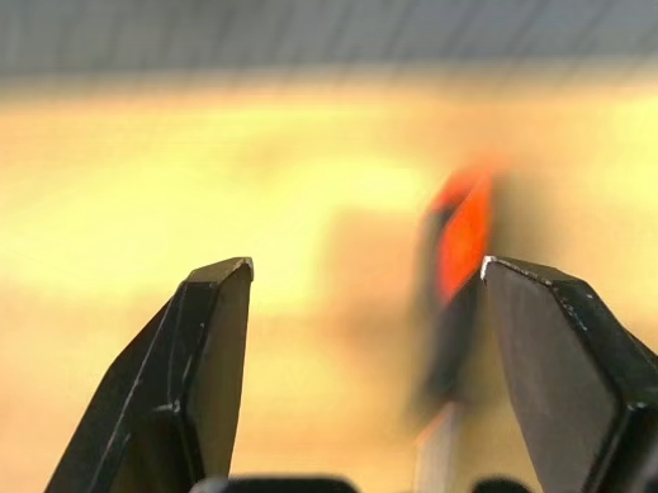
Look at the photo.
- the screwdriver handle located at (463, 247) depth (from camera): 6.6 inches
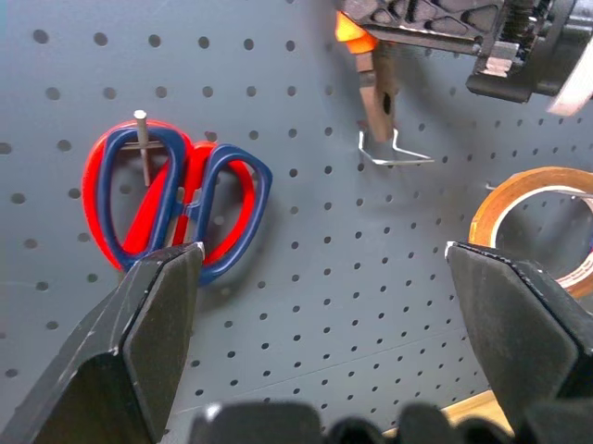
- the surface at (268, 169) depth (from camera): 8.0 inches
